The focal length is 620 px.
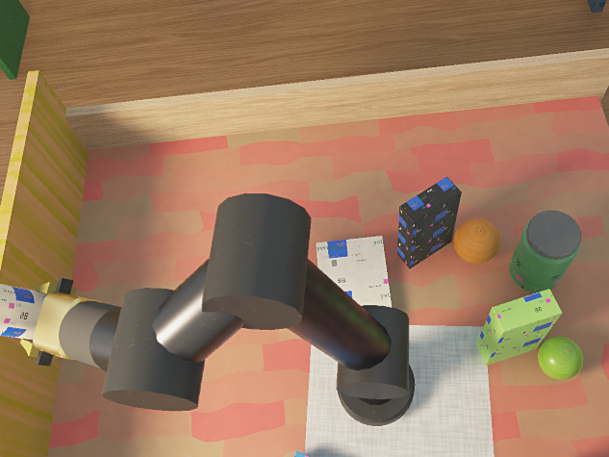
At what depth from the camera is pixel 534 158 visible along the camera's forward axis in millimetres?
1158

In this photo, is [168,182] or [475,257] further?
[168,182]

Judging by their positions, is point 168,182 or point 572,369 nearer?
point 572,369

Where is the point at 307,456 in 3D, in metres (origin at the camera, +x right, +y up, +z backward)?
(0.005, -0.339, -0.927)

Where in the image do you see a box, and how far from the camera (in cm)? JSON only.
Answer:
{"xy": [518, 326], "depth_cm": 84.1}

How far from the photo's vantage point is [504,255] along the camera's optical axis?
1.076 m

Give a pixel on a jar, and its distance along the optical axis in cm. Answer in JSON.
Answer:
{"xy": [545, 251], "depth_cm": 91.5}

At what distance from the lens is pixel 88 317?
0.673 meters

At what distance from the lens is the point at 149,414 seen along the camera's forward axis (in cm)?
102.0

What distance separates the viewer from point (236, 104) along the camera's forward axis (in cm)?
118.1

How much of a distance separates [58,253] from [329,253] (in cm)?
47.9

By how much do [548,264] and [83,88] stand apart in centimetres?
225.6

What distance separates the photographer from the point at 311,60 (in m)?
2.584

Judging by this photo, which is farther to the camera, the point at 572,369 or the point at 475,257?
the point at 475,257

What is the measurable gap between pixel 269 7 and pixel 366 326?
2.315m

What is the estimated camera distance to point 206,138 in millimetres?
1267

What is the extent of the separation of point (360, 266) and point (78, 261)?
0.526 meters

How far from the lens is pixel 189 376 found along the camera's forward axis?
1.961 ft

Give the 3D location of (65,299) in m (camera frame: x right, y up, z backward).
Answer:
(-0.273, -0.082, -0.721)
